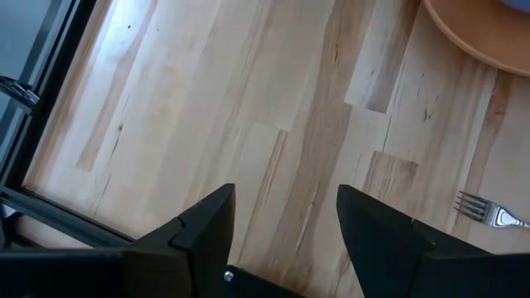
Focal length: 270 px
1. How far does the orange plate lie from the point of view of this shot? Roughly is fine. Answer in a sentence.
The distance from the camera to the orange plate is 11 inches.
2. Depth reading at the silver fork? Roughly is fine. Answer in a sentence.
Relative to the camera, the silver fork sits at a depth of 10 inches.
